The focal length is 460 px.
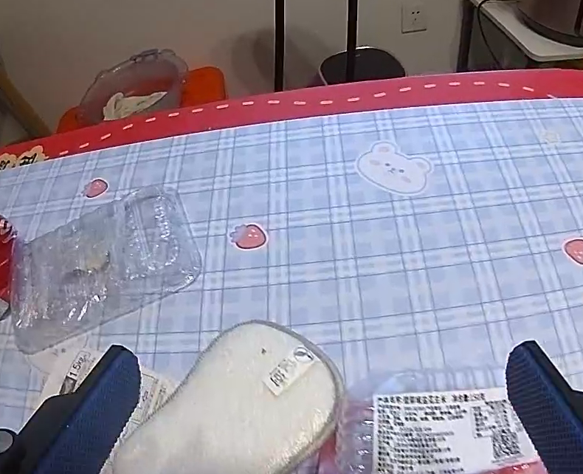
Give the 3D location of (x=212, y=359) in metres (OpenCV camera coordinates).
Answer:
(-0.050, 0.076, 0.275)

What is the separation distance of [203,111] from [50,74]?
0.99 meters

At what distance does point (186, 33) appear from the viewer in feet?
3.83

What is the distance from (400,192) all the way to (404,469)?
0.24 metres

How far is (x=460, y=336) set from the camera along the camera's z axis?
297mm

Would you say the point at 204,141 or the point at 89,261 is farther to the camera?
the point at 204,141

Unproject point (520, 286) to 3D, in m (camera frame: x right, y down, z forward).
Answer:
(0.170, 0.038, 0.308)

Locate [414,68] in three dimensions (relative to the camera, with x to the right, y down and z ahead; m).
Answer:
(0.403, -0.557, 1.398)

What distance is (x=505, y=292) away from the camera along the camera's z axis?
308mm

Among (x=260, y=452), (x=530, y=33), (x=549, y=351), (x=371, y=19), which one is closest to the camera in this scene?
(x=260, y=452)

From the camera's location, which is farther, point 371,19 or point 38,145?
point 371,19

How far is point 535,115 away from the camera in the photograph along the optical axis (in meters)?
0.40

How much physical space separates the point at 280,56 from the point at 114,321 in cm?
74.7

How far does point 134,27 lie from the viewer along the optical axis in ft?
3.67

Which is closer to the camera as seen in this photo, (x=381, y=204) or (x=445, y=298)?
(x=445, y=298)

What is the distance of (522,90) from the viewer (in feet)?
1.40

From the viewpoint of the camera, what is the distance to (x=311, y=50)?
4.228 ft

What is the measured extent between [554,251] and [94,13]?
1220 millimetres

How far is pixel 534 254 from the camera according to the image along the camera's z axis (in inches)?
12.64

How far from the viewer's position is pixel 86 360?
0.33m

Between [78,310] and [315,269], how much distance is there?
7.92 inches

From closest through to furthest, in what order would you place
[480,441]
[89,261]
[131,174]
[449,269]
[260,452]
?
[480,441] < [260,452] < [449,269] < [89,261] < [131,174]

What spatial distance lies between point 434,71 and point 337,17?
1.363 ft
